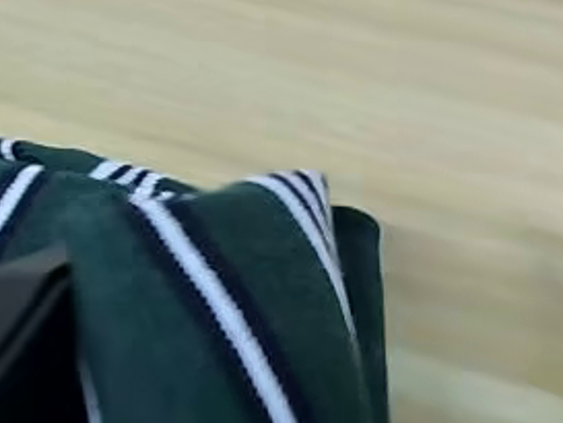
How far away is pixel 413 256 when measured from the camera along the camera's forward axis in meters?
0.115

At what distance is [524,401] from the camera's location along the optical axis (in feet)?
0.326

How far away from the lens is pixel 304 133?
0.134 m

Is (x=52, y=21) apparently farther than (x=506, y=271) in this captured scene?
Yes

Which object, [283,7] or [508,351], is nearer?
[508,351]

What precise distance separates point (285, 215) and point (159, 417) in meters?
0.029

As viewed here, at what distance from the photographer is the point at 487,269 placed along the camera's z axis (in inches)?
4.42

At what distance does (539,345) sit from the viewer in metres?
0.104

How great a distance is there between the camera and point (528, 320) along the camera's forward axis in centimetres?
10.6

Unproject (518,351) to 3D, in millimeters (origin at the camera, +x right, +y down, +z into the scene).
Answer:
(40, 24, 104)

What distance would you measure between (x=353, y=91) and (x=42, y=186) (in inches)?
2.53

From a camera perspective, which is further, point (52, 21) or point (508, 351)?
point (52, 21)

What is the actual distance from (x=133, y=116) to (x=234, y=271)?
73 millimetres

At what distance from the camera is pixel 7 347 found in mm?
71

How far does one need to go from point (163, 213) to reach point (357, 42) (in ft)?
0.269

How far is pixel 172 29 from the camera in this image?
0.154 m

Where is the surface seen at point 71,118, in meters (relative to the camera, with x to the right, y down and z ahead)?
(-0.043, -0.020, 0.142)

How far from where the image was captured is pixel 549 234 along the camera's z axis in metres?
0.114

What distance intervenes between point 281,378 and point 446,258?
5.4 cm

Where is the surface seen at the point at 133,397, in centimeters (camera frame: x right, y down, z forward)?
(-1.5, 1.9, 7.1)
